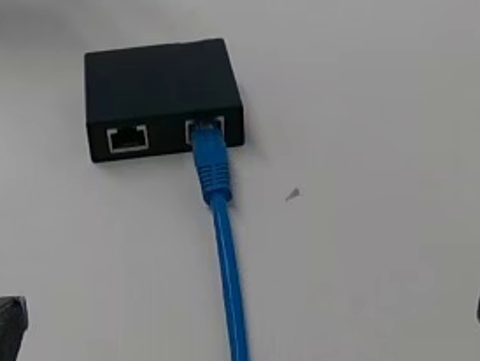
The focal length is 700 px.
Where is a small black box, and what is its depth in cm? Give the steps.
Location: (146, 92)
Opposite edges: (86, 108), (237, 90)
Apparent size = sqrt((237 - 86)^2 + (108 - 90)^2) = 152 px
Physical size ≈ 5.3 cm
Depth = focal length * physical size / apparent size = 700 * 5.3 / 152 = 24.4 cm
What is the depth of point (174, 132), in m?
0.242
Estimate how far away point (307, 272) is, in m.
0.211
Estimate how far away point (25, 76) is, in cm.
29.1
